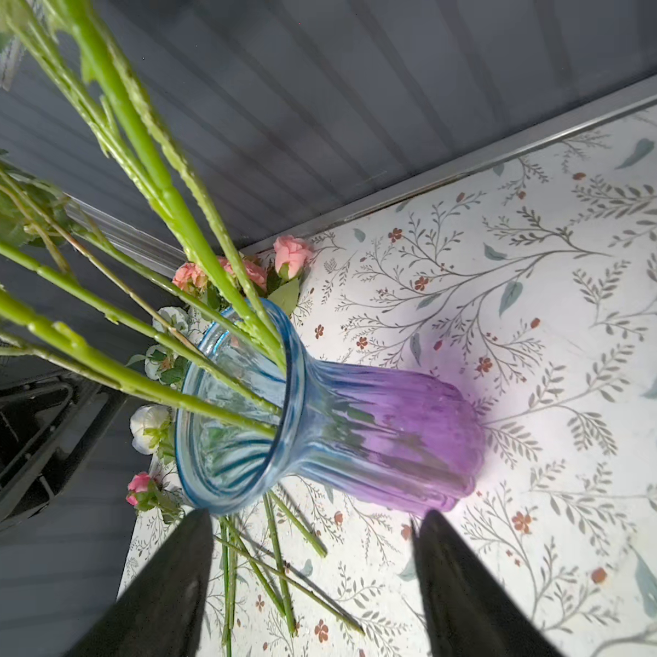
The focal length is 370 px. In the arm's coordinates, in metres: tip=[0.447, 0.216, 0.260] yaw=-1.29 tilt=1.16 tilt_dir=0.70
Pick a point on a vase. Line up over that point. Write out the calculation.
Vase: pixel (379, 432)
Going straight down, the gripper lands at: (555, 538)
Gap right in the picture ≈ -0.048 m
Gap up in the picture ≈ 0.051 m
Picture right, in the arm's axes = (cos(yaw), sin(yaw)) = (cos(-1.29), sin(-1.29)) = (0.277, -0.961)
Picture up, in the arm's axes = (-sin(yaw), cos(yaw)) = (0.961, 0.277)
Move = gap right * picture right + gap up * picture up = -0.048 * (0.277, -0.961) + 0.051 * (0.961, 0.277) = (0.036, 0.060) m
New position = tip + move = (0.447, 0.216) + (0.036, 0.060) = (0.483, 0.276) m
Distance to move = sqrt(0.036^2 + 0.060^2) = 0.070 m
Lined up already (within 0.02 m)? 0.070 >= 0.02, so no
